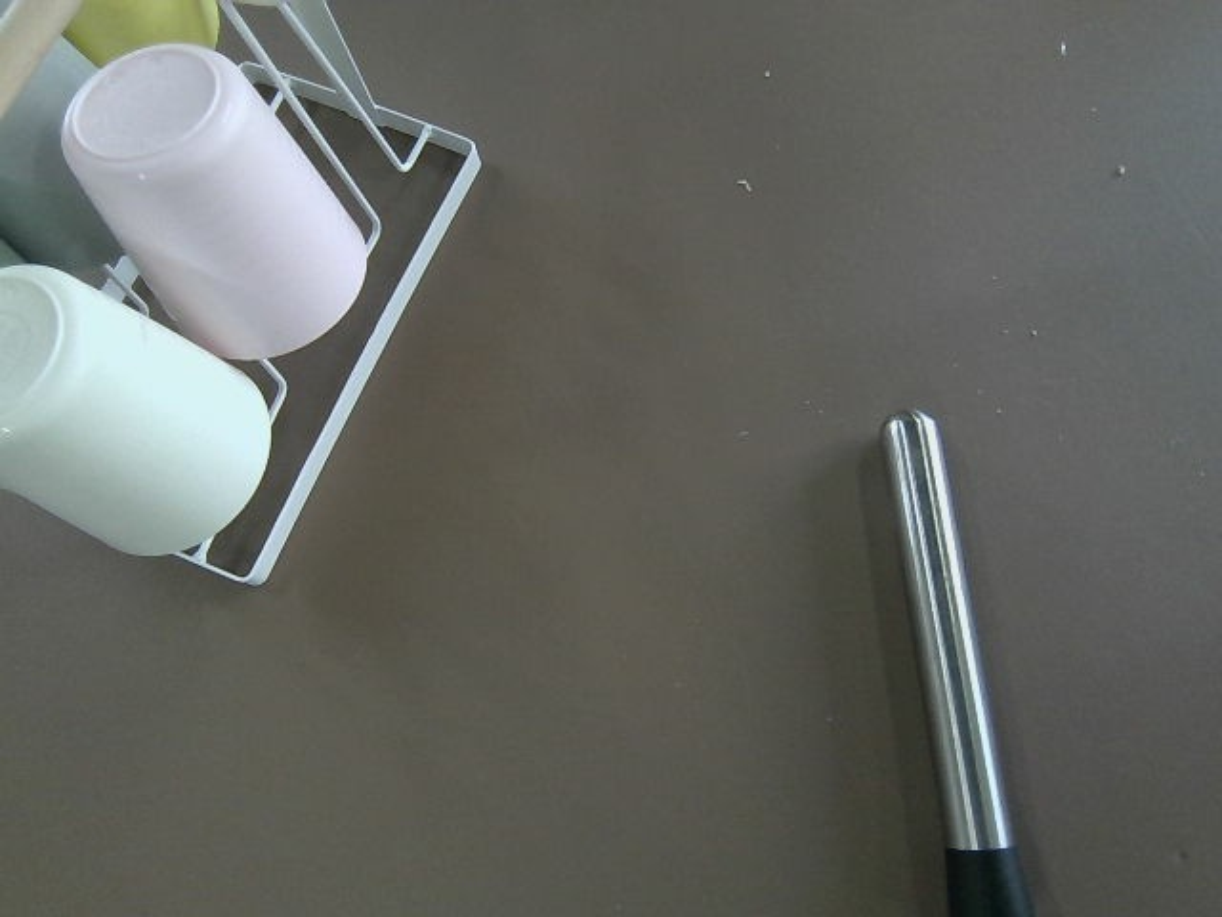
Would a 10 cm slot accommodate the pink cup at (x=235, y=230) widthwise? Yes
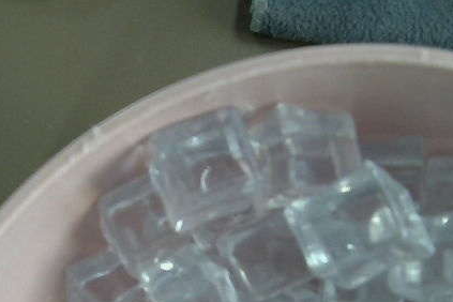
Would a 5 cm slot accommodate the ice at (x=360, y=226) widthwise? Yes
